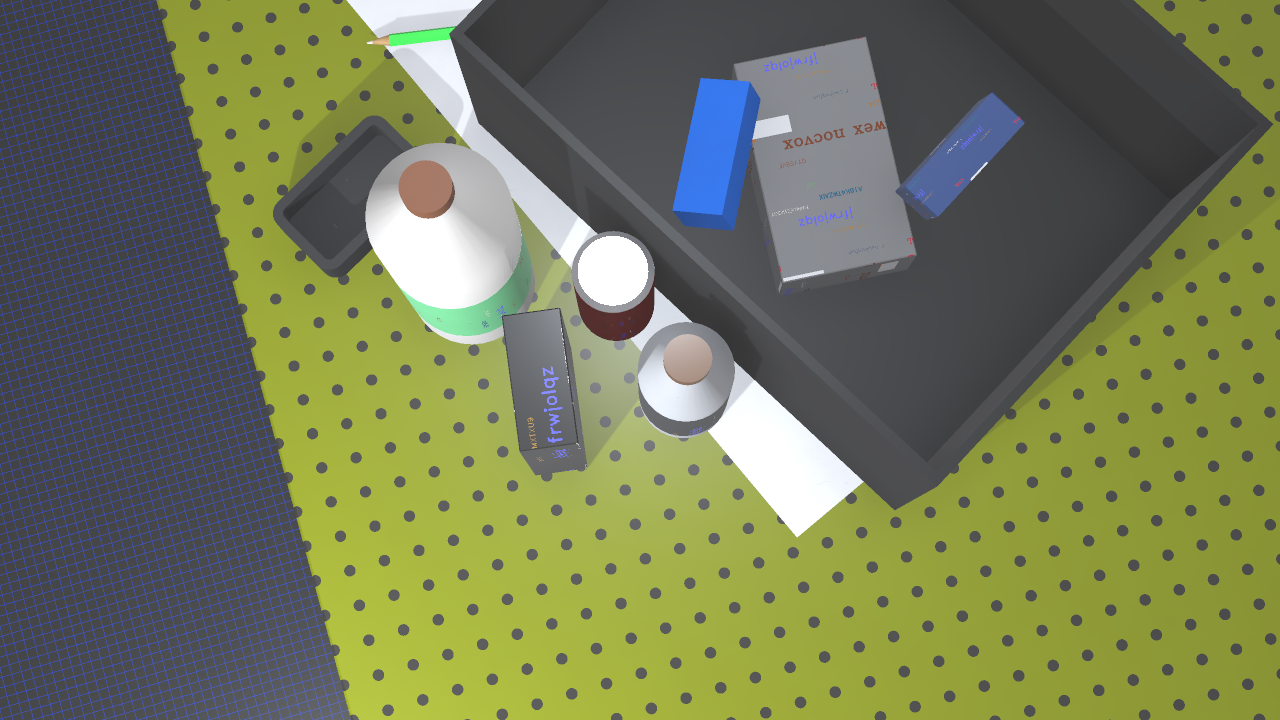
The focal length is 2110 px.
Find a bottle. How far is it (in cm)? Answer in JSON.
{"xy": [451, 240], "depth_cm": 121.1}
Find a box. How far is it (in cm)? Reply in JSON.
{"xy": [960, 156], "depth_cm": 135.5}
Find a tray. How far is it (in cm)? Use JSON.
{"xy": [339, 197], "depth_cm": 148.6}
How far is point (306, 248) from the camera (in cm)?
145.1
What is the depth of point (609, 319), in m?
1.37
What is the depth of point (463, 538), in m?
1.46
